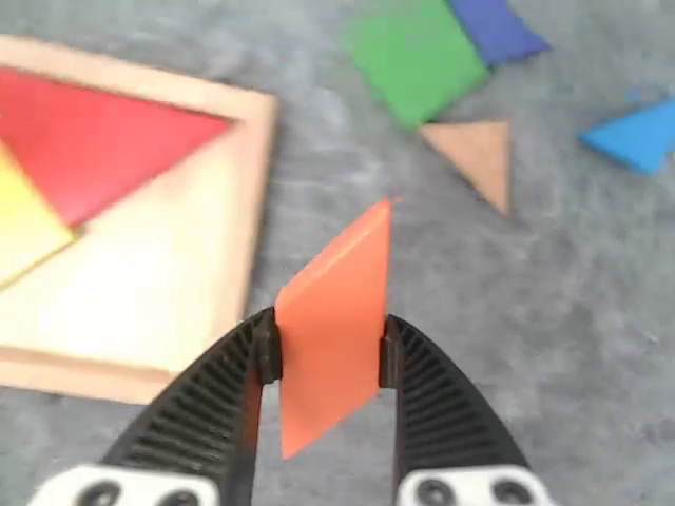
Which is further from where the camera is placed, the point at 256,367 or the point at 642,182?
the point at 642,182

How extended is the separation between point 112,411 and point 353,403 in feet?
0.358

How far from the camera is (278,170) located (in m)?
0.183

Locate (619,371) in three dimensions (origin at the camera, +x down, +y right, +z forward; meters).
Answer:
(0.054, 0.125, 0.209)

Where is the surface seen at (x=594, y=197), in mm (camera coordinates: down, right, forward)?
(-20, 108, 198)

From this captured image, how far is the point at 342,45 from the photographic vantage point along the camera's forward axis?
0.590ft

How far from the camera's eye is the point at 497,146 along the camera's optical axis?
18.5cm

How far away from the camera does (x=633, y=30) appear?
191mm

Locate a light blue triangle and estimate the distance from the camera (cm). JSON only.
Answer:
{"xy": [638, 132], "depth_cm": 18.9}

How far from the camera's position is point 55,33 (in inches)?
6.67

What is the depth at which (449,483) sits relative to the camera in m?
0.074

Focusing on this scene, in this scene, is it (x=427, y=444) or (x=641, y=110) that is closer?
(x=427, y=444)

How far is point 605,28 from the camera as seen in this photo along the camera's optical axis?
0.623 ft

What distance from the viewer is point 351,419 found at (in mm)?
199

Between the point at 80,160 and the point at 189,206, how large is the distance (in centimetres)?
3.9

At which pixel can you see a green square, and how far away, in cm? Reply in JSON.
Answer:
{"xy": [417, 53], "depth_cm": 16.7}

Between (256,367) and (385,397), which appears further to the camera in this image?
(385,397)

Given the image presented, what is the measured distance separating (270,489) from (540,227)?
6.09 inches

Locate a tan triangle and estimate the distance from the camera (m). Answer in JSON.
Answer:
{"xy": [474, 156], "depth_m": 0.184}

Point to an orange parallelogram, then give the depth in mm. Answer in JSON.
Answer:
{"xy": [331, 305], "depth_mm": 121}

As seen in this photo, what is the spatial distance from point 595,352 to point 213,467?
0.606 feet
